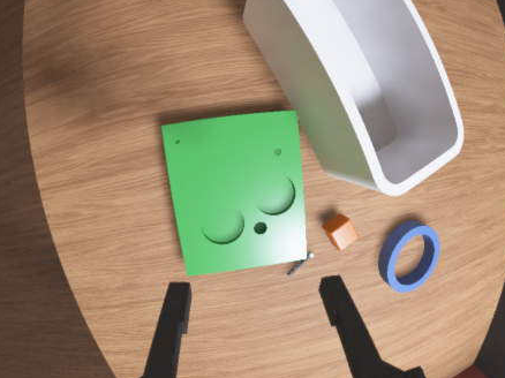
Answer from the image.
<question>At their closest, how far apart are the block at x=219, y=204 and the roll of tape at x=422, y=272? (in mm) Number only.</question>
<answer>118</answer>
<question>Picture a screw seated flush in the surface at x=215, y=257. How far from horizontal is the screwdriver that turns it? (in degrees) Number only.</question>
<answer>90</answer>
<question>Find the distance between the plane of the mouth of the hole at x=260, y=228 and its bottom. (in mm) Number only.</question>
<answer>13</answer>
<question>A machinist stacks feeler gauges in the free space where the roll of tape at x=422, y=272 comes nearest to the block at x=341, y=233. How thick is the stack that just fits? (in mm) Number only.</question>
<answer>62</answer>
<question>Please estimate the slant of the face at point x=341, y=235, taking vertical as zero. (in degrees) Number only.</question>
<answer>89</answer>
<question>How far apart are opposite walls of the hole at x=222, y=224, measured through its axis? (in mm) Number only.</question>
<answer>44</answer>
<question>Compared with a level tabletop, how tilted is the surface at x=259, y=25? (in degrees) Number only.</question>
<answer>90</answer>
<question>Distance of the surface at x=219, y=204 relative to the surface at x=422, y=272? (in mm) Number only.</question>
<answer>308</answer>
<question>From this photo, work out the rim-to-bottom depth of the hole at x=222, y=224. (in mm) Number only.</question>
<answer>7</answer>
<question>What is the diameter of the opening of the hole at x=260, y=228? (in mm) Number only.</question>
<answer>14</answer>
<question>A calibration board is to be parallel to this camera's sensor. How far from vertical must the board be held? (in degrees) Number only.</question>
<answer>77</answer>
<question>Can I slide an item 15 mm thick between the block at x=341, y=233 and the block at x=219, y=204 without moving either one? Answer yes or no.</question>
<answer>yes</answer>
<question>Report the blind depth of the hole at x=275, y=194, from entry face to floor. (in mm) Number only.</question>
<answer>8</answer>
